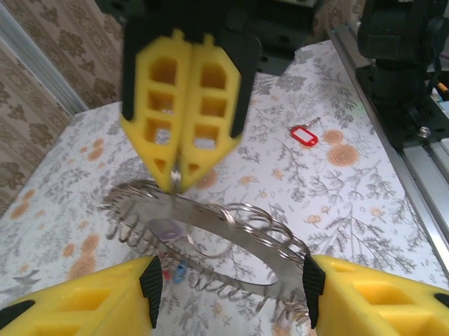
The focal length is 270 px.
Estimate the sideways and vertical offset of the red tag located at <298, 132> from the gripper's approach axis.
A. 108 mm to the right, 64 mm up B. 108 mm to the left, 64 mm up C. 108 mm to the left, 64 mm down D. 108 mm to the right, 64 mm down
D.
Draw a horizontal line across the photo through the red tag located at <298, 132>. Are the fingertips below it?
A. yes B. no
A.
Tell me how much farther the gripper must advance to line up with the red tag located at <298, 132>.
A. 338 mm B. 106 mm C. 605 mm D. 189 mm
A.
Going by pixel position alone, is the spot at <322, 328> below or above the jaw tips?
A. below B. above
A.
